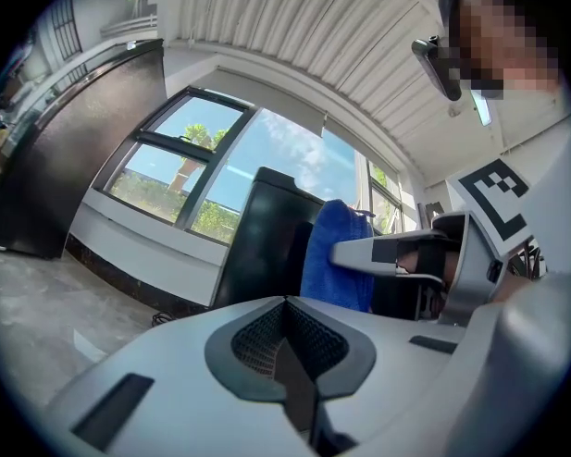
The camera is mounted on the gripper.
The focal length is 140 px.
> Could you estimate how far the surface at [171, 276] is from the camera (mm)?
511 mm
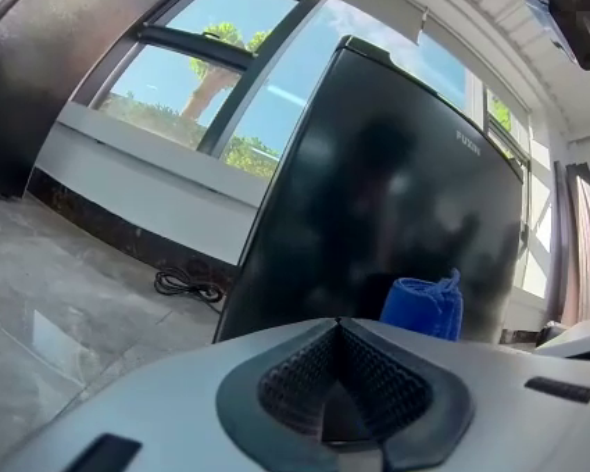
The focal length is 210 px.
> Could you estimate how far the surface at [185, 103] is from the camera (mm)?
970 mm
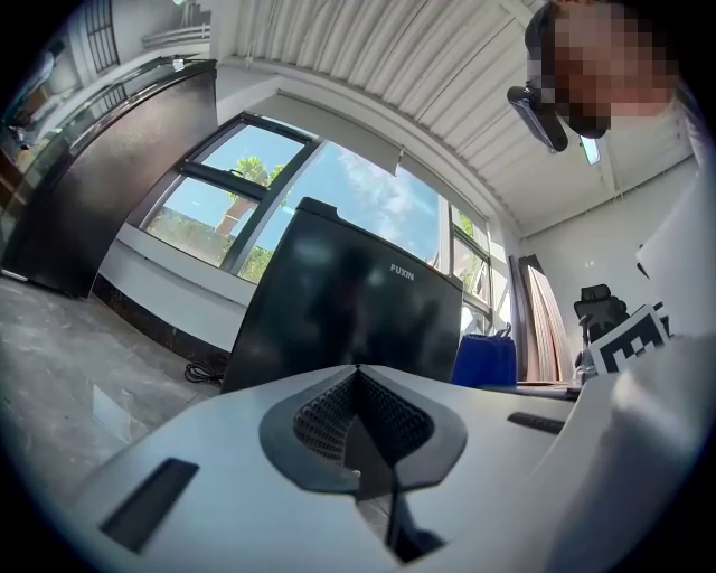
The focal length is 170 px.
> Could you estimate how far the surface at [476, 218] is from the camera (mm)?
2108 mm
